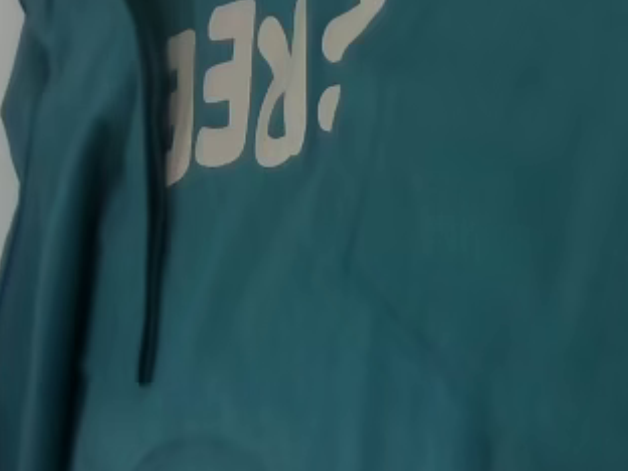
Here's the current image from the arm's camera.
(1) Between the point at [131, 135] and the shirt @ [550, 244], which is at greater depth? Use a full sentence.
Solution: Given the point at [131, 135] and the shirt @ [550, 244], the farther one from the lens is the point at [131, 135].
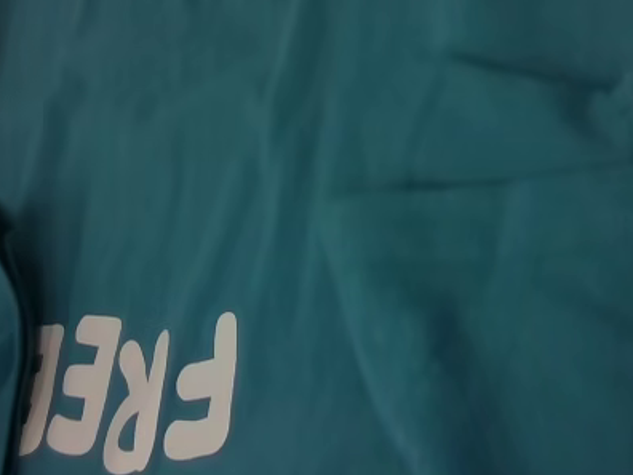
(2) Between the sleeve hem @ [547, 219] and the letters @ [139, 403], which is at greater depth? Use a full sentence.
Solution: Given the sleeve hem @ [547, 219] and the letters @ [139, 403], the farther one from the lens is the letters.
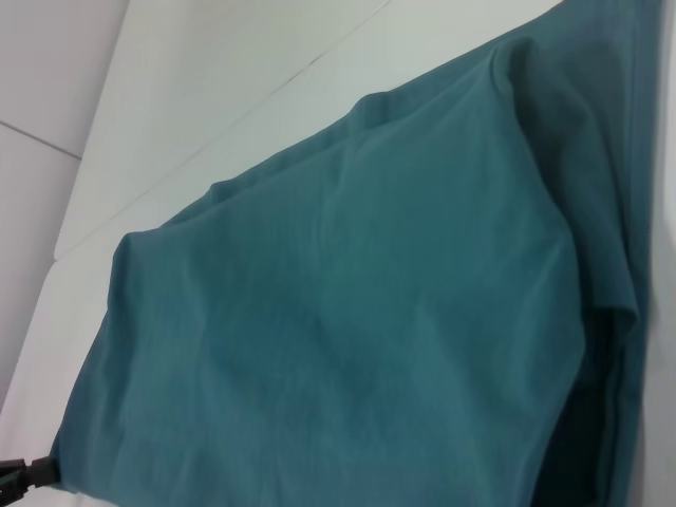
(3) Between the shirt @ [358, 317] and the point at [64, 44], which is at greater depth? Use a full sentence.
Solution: Given the shirt @ [358, 317] and the point at [64, 44], the farther one from the lens is the point at [64, 44].
